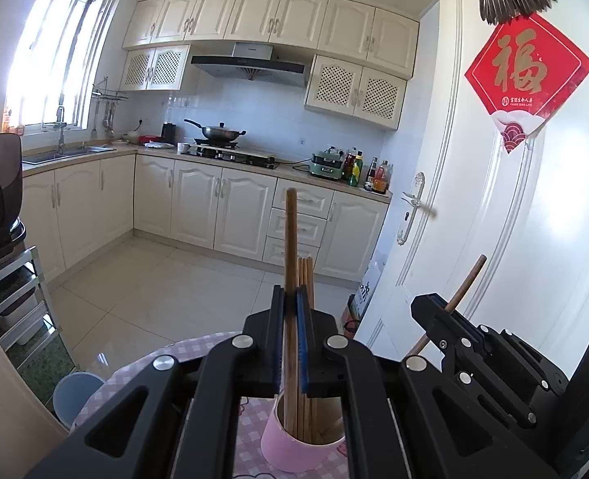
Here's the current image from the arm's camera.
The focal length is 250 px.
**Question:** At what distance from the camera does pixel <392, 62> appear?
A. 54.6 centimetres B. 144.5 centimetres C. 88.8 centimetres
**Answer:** B

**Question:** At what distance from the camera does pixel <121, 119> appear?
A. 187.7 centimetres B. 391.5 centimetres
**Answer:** A

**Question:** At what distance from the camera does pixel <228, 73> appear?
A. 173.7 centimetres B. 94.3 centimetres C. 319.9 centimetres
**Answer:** A

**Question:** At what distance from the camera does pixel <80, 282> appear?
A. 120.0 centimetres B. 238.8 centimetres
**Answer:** A

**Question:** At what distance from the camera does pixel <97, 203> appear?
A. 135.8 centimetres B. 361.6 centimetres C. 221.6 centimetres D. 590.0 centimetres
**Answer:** A

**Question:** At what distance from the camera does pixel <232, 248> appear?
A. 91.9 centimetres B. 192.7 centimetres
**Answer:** B

